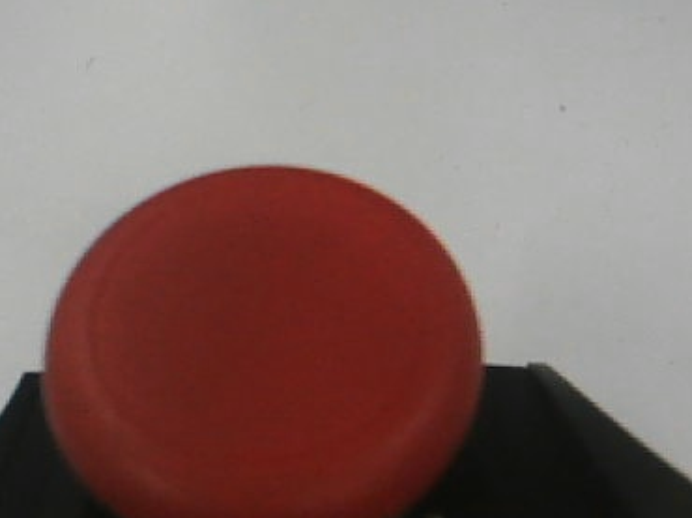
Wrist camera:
- Distance of pixel (x=281, y=453) from the lens?
- 3.0 inches
- Please estimate how far pixel (x=492, y=51) lies from the red button at pixel (x=266, y=354).
- 5.7 inches
- Which is nearest the camera out of the red button at pixel (x=266, y=354) and pixel (x=483, y=30)?
- the red button at pixel (x=266, y=354)
- For this image, determine the depth of pixel (x=492, y=51).
- 8.2 inches
- Pixel (x=648, y=481) and pixel (x=369, y=485): distance?
- 1.1 inches
- What is the distance between the camera and pixel (x=601, y=457)?
- 3.6 inches
